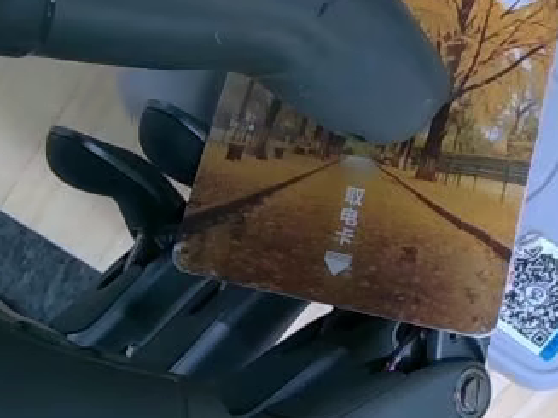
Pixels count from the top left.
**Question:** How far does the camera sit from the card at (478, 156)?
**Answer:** About 12.4 centimeters

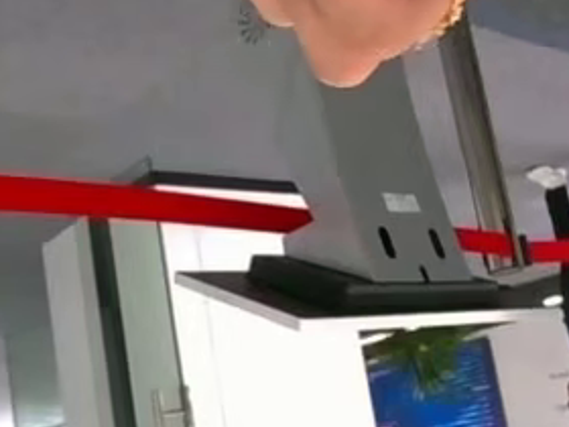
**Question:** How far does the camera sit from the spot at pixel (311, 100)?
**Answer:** About 125.8 centimeters

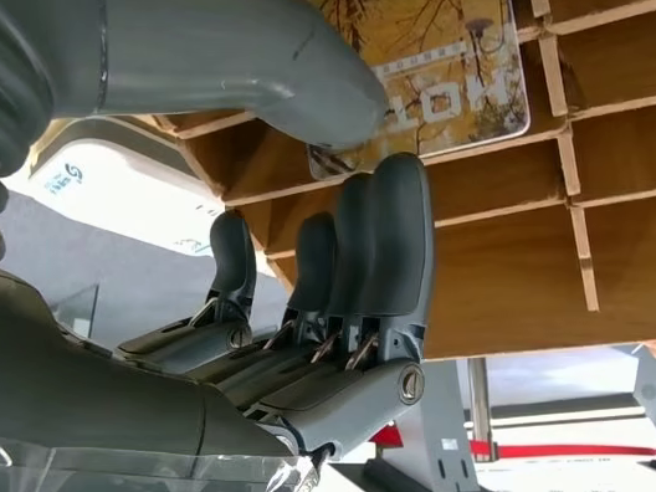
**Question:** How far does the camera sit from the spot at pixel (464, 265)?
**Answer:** About 21.9 centimeters

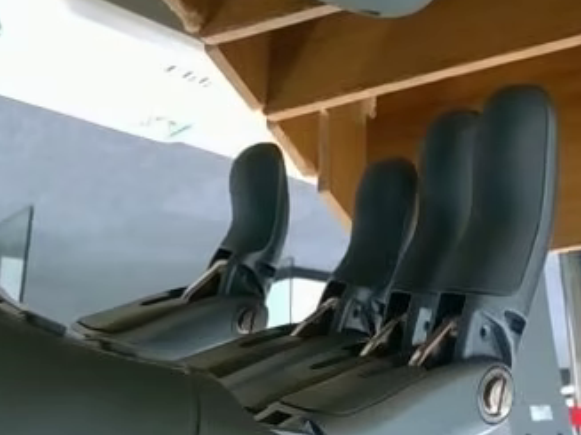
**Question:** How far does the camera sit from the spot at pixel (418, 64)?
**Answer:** About 17.8 centimeters

